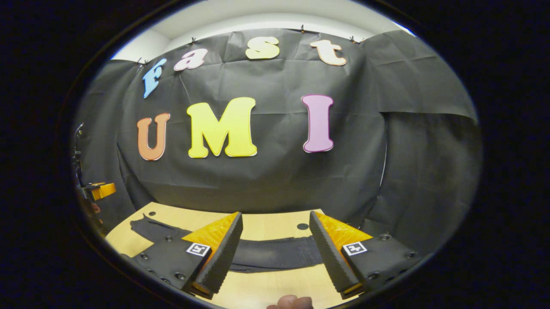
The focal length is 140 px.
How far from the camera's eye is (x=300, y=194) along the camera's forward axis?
27.55 inches

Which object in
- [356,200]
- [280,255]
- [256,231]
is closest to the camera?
[280,255]

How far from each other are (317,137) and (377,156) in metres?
0.42

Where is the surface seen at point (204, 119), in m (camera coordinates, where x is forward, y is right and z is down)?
(0.574, -0.345, -0.215)

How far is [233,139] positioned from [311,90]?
1.566 ft

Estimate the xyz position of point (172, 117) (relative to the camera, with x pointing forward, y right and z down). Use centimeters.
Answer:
(55.3, -56.1, -25.1)

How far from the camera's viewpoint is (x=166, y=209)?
0.60 meters

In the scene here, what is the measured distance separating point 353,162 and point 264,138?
508 mm

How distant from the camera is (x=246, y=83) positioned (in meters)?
0.58

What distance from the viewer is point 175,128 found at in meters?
0.57

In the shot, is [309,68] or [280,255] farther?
[309,68]

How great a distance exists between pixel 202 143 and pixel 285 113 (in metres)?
0.43

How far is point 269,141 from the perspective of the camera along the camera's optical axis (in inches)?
24.37

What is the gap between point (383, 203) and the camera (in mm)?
624

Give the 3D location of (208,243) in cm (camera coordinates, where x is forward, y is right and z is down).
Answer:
(7.3, -4.9, 7.2)

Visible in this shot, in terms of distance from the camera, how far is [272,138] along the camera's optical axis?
2.026 feet

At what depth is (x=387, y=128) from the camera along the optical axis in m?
0.63

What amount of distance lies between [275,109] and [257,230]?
25.17 inches

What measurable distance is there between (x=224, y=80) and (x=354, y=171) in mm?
905

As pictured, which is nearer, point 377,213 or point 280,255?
point 280,255

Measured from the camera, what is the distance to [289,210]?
718 mm

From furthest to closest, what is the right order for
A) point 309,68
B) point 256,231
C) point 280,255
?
point 309,68
point 256,231
point 280,255
